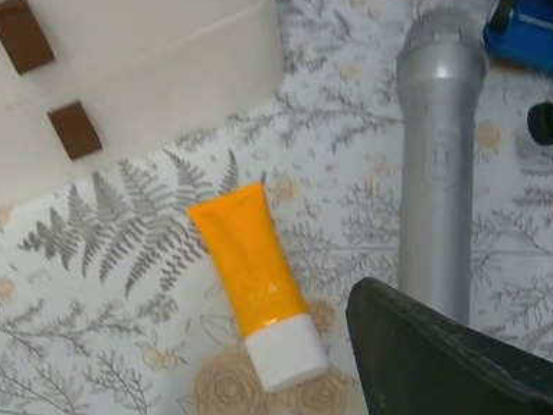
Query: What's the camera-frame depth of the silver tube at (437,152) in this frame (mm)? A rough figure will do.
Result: The range from the camera to the silver tube at (437,152) is 330 millimetres.
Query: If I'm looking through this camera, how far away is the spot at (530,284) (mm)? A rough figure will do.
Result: The spot at (530,284) sits 327 millimetres from the camera.
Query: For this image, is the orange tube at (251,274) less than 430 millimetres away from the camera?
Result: Yes.
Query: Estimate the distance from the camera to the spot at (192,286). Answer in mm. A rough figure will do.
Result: The z-distance from the camera to the spot at (192,286) is 343 millimetres.
